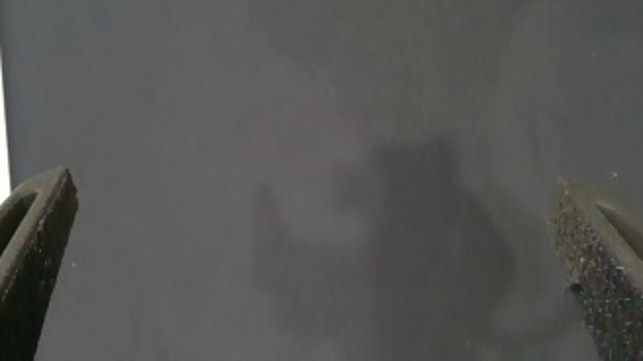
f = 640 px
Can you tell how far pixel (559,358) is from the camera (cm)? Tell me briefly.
The range from the camera to pixel (559,358) is 33.5 centimetres.
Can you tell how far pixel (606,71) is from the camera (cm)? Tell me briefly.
The range from the camera to pixel (606,71) is 32.3 centimetres.
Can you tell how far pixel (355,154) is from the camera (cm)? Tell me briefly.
The range from the camera to pixel (355,154) is 34.0 centimetres.
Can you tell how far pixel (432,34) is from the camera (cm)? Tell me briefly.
The range from the camera to pixel (432,34) is 33.1 centimetres.
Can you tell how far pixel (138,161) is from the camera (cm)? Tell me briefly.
The range from the camera to pixel (138,161) is 35.5 centimetres.
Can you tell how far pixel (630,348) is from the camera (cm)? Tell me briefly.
The range from the camera to pixel (630,348) is 10.2 centimetres.
